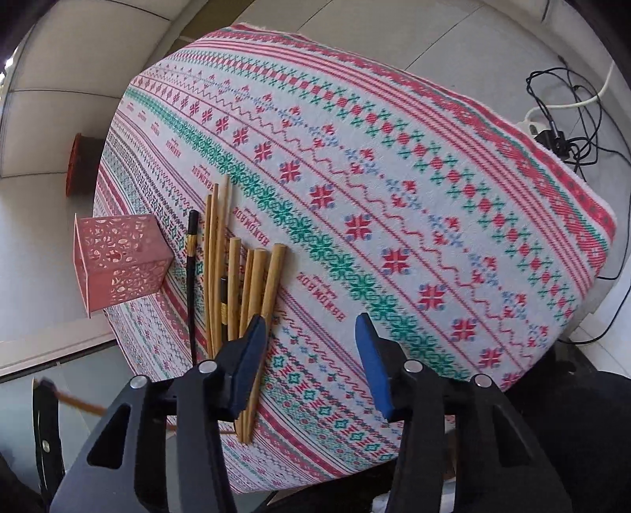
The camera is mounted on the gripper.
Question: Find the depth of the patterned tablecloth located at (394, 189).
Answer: The patterned tablecloth located at (394, 189) sits about 12.2 centimetres away.

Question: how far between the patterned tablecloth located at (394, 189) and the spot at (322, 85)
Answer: The distance is about 8.5 centimetres.

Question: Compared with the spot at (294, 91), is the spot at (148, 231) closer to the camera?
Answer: No

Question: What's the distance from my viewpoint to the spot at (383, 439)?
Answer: I'd say 14.5 centimetres.

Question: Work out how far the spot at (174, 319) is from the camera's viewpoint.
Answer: Around 24.4 centimetres.

